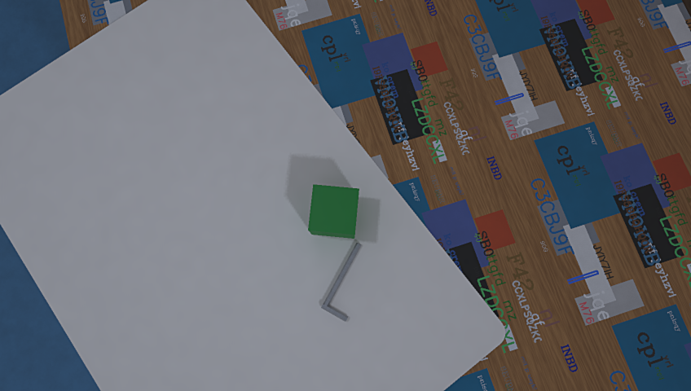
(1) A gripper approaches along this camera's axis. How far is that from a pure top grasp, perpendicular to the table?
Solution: 11°.
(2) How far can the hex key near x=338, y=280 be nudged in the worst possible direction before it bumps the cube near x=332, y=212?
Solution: 0.2 inches.
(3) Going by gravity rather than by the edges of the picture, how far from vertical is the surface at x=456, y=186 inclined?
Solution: 90°.
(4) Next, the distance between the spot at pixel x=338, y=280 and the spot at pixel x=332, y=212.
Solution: 3.1 inches.
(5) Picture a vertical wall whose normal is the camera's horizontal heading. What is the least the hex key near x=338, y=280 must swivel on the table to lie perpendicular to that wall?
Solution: 32°.
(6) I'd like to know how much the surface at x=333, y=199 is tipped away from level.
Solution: 0°.
